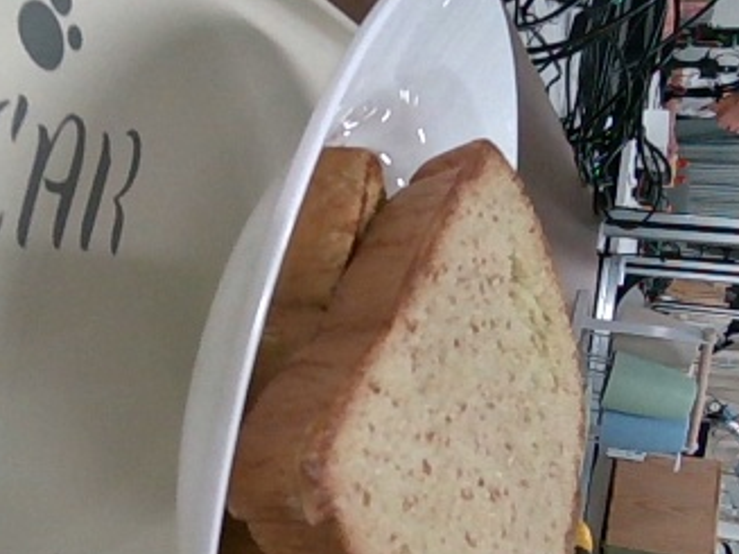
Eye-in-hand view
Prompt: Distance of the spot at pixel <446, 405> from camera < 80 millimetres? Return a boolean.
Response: false

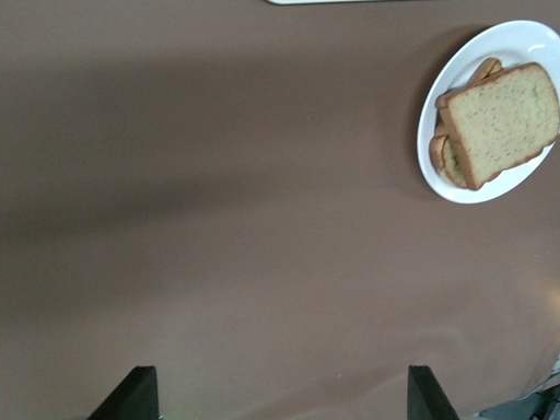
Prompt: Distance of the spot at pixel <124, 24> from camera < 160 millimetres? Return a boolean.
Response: false

